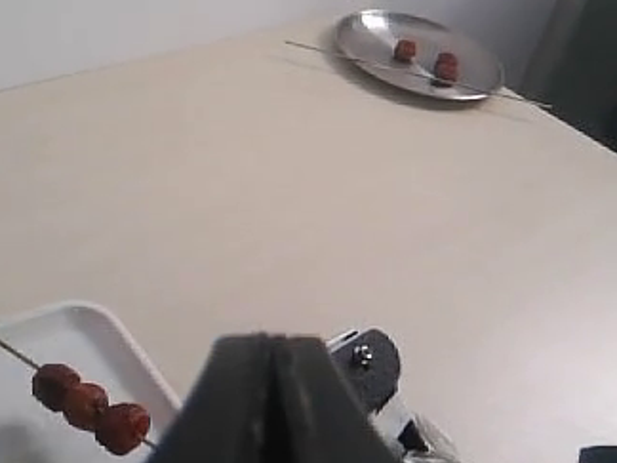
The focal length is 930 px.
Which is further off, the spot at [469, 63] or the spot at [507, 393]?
the spot at [469, 63]

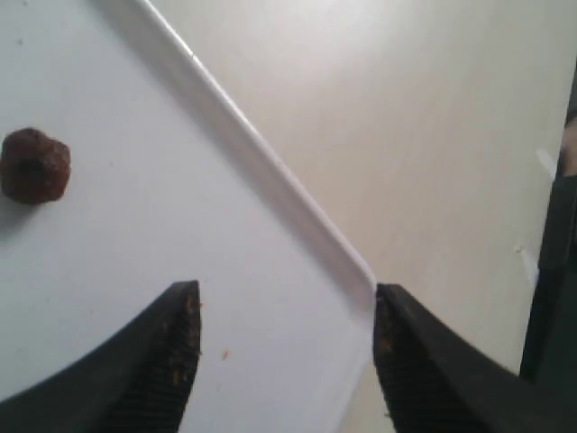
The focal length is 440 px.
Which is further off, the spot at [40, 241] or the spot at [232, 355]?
the spot at [232, 355]

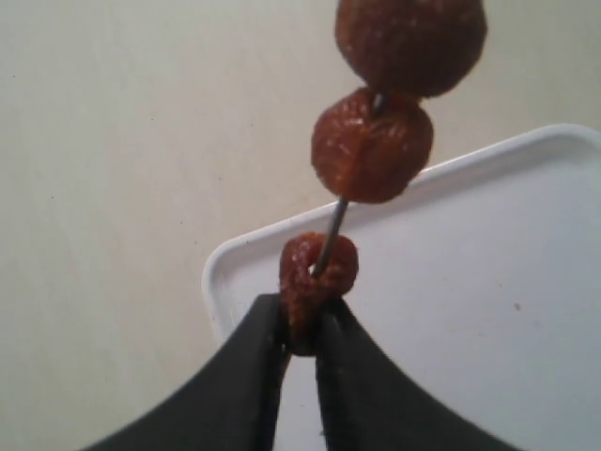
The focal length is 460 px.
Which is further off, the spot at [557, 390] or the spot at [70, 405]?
the spot at [70, 405]

